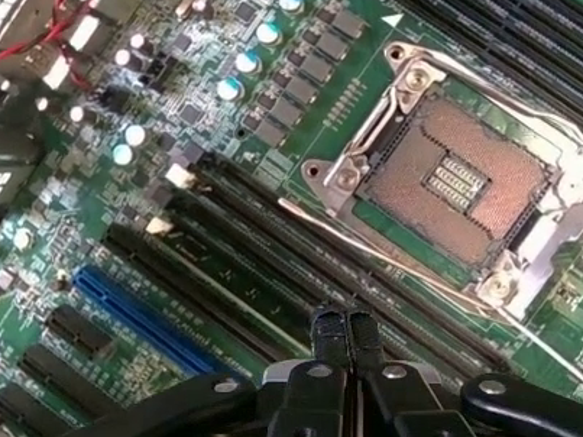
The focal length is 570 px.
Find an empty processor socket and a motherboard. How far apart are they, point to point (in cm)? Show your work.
Empty processor socket: at (454, 175), depth ~ 21.7 cm
Motherboard: at (274, 60), depth ~ 22.5 cm
Gap across the image ~ 8.3 cm
Depth gap = 22.5 - 21.7 = 0.8 cm
Distance = sqrt(gap across the image**2 + depth gap**2) = sqrt(8.3**2 + 0.8**2) = 8.3 cm
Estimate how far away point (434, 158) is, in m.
0.216
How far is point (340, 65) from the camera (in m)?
0.223
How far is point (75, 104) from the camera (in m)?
0.234
